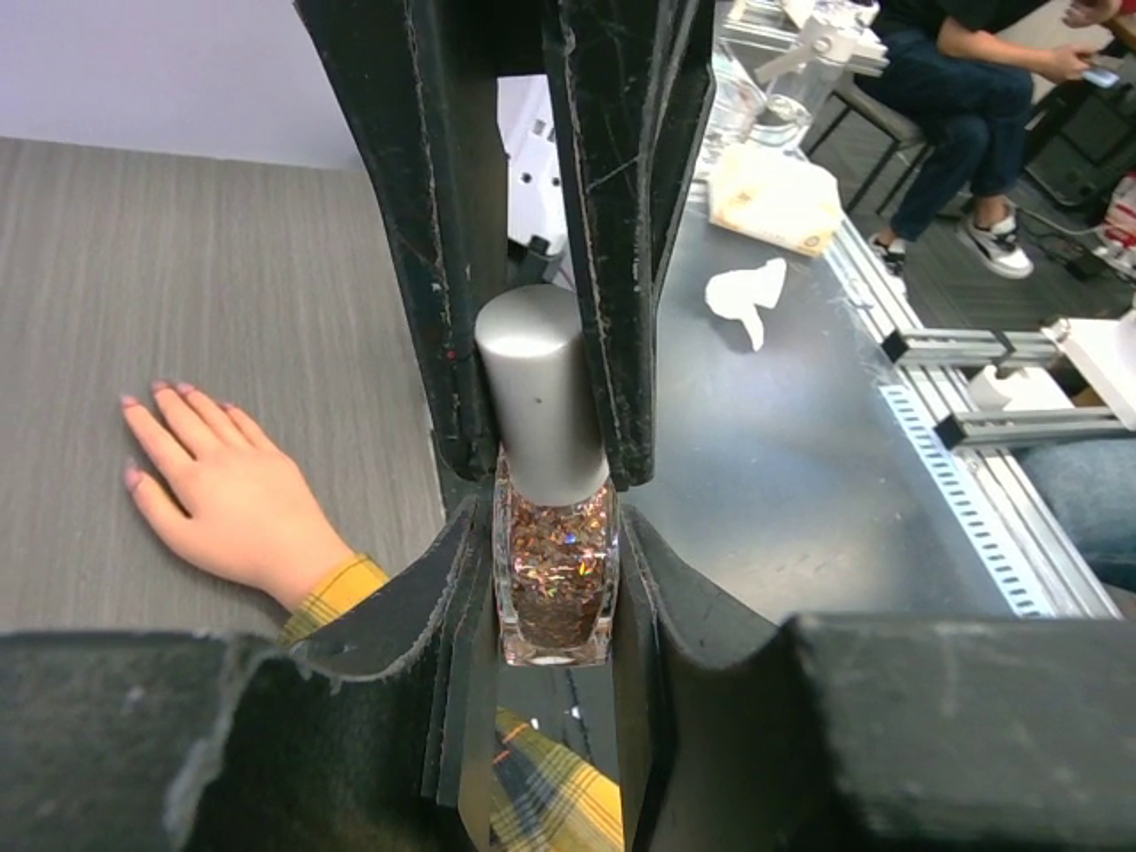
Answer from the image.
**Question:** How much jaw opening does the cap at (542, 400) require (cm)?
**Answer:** The width of the cap at (542, 400) is 1.3 cm.

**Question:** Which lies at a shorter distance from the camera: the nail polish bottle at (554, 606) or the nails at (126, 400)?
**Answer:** From the camera's viewpoint, the closer of the nail polish bottle at (554, 606) and the nails at (126, 400) is the nail polish bottle.

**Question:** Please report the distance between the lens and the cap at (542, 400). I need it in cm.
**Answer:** From the lens, the cap at (542, 400) is about 8.8 cm away.

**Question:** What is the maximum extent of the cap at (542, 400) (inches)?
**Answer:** The longest side of the cap at (542, 400) is approximately 1.2 in.

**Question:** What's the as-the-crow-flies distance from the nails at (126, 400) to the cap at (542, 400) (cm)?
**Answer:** The distance separating the nails at (126, 400) and the cap at (542, 400) is roughly 45.3 cm.

